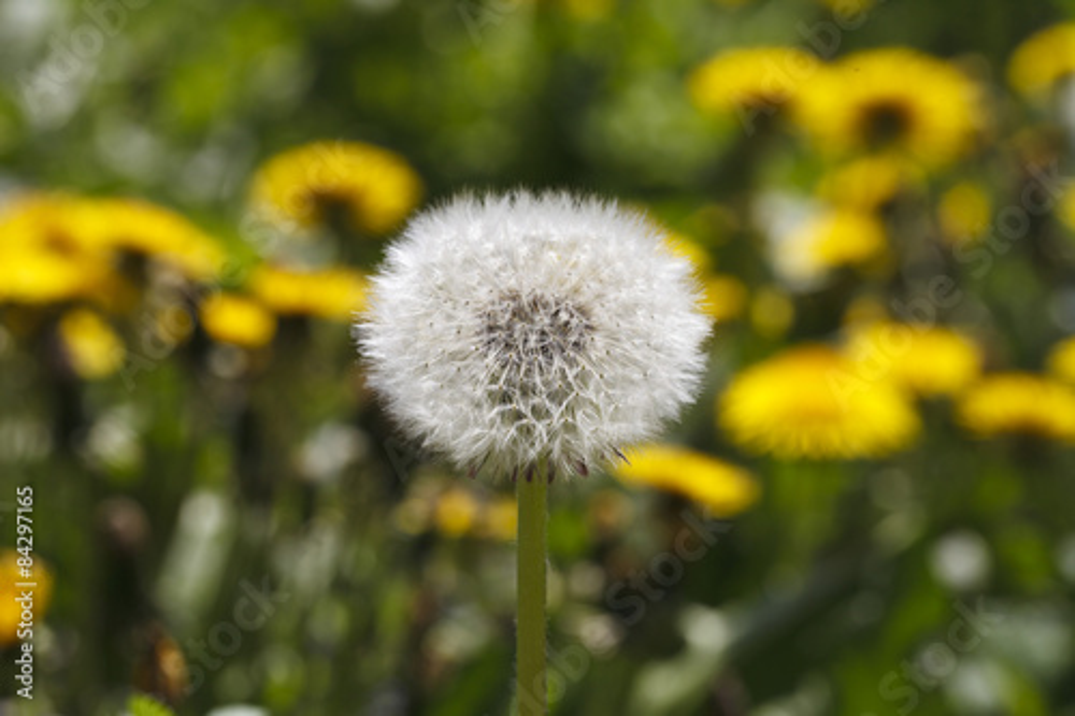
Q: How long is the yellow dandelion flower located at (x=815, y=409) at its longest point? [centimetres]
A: 4.7
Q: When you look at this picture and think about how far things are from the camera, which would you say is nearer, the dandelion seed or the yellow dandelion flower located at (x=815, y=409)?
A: dandelion seed
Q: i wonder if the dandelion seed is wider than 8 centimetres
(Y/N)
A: N
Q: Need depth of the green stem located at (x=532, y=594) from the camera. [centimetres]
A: 22.5
